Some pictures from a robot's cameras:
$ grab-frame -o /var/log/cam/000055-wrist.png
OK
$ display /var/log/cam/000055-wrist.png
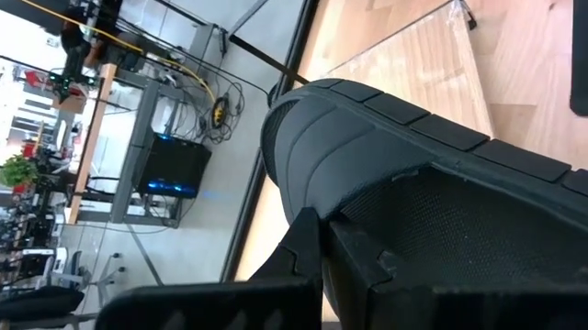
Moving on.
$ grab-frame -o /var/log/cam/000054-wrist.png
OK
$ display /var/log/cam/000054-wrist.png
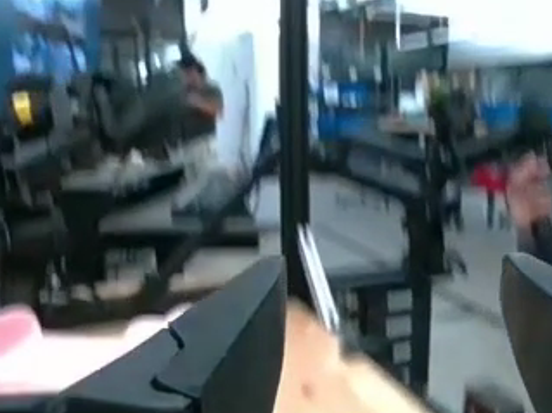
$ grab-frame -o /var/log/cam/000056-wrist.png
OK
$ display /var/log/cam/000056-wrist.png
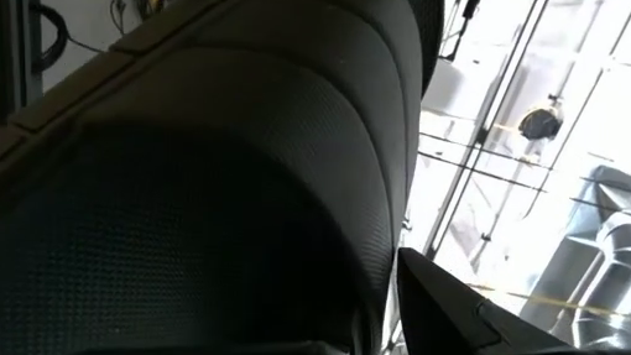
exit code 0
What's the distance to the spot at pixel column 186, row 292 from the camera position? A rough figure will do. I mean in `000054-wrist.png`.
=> 0.9 m
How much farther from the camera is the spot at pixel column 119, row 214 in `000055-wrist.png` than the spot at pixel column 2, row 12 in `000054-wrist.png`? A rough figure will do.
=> 1.3 m
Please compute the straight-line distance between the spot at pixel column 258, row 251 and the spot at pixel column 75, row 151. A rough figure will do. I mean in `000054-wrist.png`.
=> 0.5 m
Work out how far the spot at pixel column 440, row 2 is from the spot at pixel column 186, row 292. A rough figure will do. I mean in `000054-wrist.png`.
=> 4.2 m
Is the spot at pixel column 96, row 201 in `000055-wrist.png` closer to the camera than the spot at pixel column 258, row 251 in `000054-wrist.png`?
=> No
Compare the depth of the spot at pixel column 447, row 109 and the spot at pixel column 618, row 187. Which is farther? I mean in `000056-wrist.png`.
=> The spot at pixel column 447, row 109
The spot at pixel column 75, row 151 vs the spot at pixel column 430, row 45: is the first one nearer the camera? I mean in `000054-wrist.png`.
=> Yes
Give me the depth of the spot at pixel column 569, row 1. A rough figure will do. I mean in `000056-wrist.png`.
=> 2.9 m
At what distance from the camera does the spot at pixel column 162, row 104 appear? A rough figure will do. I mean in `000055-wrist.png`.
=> 2.7 m
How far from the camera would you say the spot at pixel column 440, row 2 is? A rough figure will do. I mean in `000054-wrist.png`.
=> 4.4 m
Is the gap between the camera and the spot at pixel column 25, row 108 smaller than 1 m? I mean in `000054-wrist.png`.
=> Yes
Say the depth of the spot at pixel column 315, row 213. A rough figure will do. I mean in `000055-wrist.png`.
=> 0.1 m
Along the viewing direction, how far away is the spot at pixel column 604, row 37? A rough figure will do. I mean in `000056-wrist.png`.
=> 2.9 m
